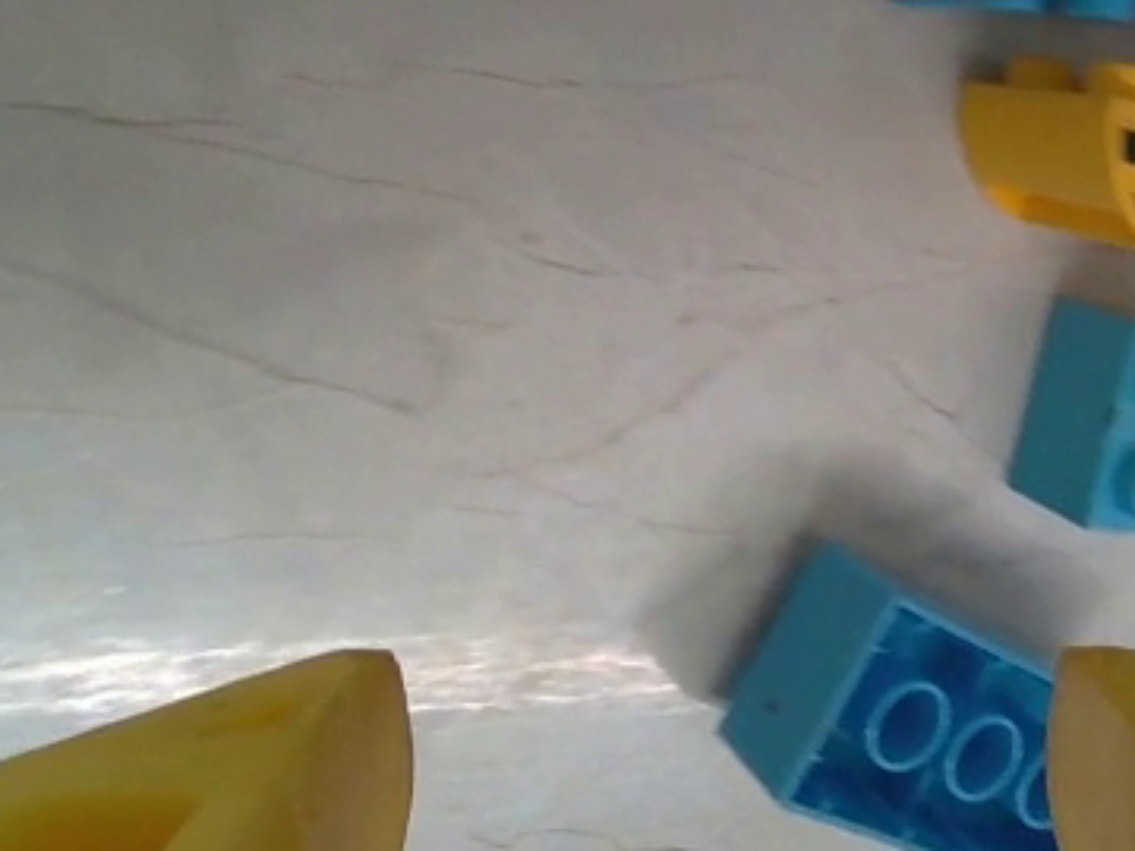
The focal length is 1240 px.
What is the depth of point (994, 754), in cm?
18.0
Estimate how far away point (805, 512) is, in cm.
18.1
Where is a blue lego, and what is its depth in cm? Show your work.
Position in the image: (896, 729)
Endpoints: (877, 835), (974, 637)
Span in pixels = √((974 - 877)² + (835 - 637)²) = 220 px
Actual span ≈ 3.1 cm
Depth = focal length · actual span / span in pixels = 1240 · 3.1 / 220 = 17.5 cm
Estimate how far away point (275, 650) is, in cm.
14.9
